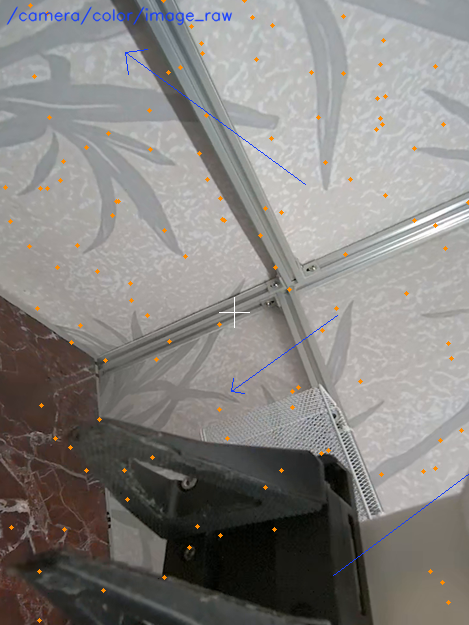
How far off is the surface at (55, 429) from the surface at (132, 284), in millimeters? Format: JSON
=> {"answer_mm": 284}
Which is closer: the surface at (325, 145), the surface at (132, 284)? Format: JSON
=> {"answer": "surface at (325, 145)"}
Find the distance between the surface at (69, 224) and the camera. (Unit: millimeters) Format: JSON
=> {"answer_mm": 668}
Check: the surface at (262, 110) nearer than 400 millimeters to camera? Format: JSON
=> {"answer": false}
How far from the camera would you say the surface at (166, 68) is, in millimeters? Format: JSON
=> {"answer_mm": 554}
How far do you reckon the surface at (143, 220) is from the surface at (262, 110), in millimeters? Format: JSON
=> {"answer_mm": 208}
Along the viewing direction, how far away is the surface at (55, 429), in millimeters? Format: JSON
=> {"answer_mm": 633}
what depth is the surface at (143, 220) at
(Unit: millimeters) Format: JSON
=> {"answer_mm": 694}
